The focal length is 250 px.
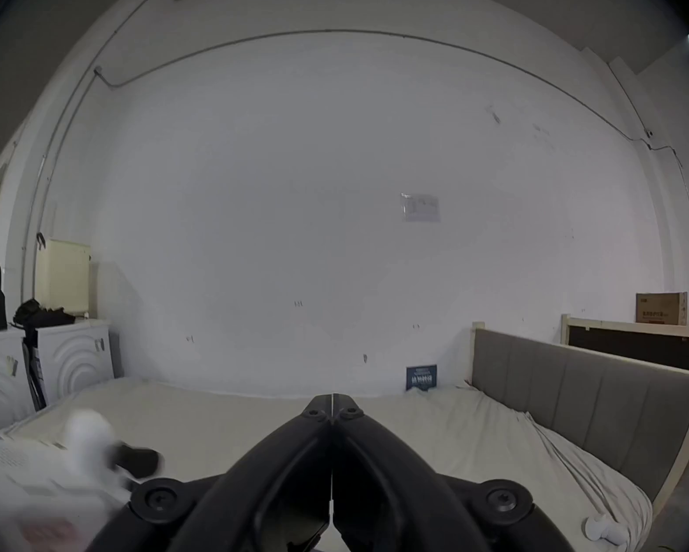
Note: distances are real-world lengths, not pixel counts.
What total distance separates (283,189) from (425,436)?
1.332 metres

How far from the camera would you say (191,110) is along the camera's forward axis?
1.335 meters

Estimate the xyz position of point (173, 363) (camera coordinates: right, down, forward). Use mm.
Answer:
(-1019, 508, 1184)

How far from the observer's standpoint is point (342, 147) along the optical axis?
1330 mm

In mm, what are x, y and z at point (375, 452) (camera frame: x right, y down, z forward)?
(10, 54, 64)

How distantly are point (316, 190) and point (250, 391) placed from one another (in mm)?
1157

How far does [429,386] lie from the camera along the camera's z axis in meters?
1.228

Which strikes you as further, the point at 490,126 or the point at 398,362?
the point at 490,126

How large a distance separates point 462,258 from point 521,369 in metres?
0.708

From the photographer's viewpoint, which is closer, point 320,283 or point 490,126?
point 320,283

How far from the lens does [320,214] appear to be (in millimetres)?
1292

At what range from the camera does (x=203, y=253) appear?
1.250 meters

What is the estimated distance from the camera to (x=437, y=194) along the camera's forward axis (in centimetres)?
133.2

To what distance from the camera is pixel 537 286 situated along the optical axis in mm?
1306

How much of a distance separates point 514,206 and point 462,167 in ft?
1.403

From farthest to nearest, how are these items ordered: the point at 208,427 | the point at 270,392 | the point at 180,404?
the point at 270,392
the point at 180,404
the point at 208,427

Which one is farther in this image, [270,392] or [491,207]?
[491,207]

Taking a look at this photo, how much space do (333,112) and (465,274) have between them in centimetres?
125.3

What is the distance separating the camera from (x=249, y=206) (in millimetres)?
1283

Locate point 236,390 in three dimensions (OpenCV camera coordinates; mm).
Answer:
(-594, 624, 1185)

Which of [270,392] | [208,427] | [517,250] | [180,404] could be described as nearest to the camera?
[208,427]

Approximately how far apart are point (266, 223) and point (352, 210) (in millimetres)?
468

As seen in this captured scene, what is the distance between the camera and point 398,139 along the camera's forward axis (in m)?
1.348
